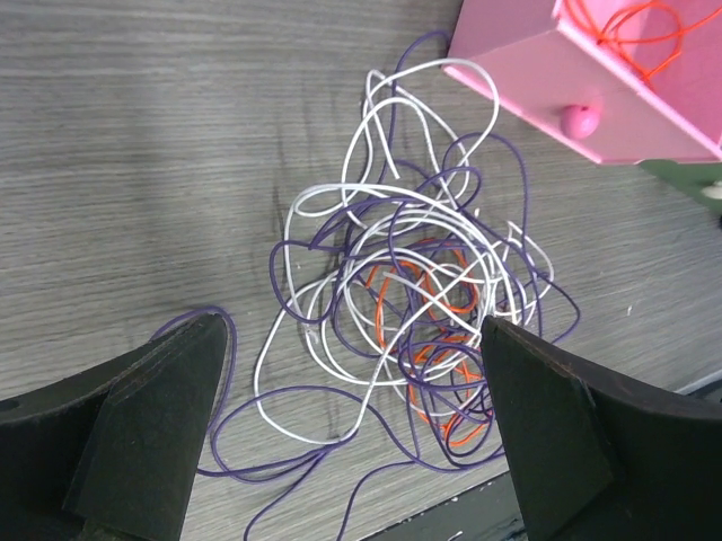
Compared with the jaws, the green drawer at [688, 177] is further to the right in the image.
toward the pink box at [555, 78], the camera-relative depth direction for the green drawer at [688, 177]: closer
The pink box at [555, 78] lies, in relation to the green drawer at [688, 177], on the left side of it in the image.
